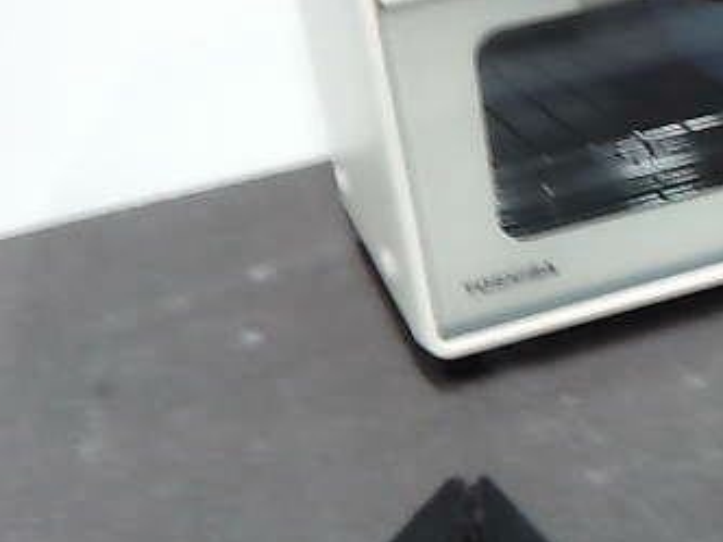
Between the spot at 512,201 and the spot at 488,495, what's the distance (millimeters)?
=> 288
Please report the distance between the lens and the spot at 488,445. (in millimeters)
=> 399
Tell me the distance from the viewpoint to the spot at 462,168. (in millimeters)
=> 391
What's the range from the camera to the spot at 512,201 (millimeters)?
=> 402
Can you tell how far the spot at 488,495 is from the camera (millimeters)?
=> 123
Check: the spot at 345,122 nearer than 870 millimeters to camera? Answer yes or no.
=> Yes.
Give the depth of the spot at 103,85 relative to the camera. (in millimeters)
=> 703
